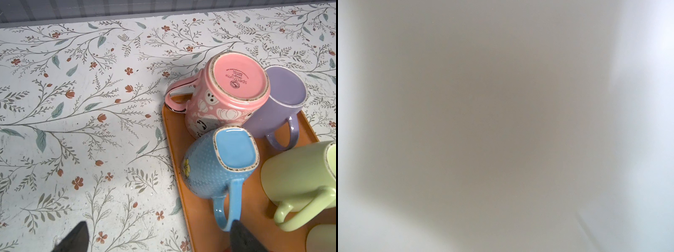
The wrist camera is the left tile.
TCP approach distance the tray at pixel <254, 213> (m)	0.13
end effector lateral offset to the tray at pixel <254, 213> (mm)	right 147
